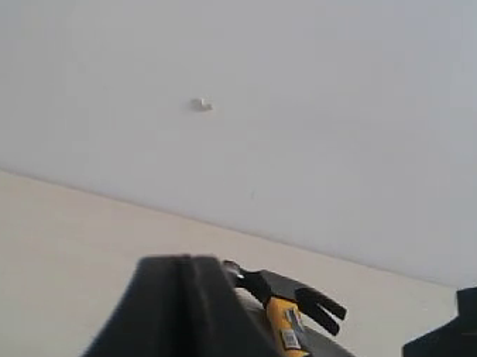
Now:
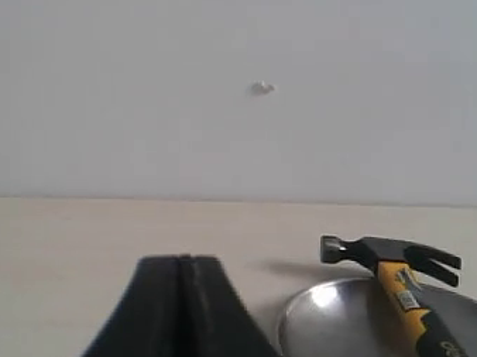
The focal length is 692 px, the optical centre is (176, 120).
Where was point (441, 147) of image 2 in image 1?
[349, 201]
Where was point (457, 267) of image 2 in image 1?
[341, 317]
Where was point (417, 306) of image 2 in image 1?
[297, 347]
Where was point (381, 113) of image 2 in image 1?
[304, 156]
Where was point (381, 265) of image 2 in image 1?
[273, 301]
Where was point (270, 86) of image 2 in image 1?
[208, 105]
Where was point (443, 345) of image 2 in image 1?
out of view
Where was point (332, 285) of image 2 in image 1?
hidden
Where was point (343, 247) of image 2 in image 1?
[241, 275]
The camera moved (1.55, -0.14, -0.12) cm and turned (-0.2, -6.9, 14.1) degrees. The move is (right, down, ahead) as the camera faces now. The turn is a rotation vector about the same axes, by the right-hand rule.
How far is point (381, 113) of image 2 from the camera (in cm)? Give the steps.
Match in image 1: (304, 156)
Lens distortion: small
With the camera's turn undone = (304, 156) rotated by (0.2, 6.9, -14.1) degrees = (397, 111)
Shift in x = 397 − 381 = 16 px
Pixels from centre = 397 − 176 = 221 px
Depth = (focal length × move right − pixels from centre × move ahead) / shift = (692 × 1.55 − 221 × (-0.12)) / 16 = (1072.6 − (-26.52)) / 16 = 1099.12 / 16 = 68.7 cm
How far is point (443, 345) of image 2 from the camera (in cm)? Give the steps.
Match in image 1: out of view, so can't triangulate
Depth ≈ 43.5 cm
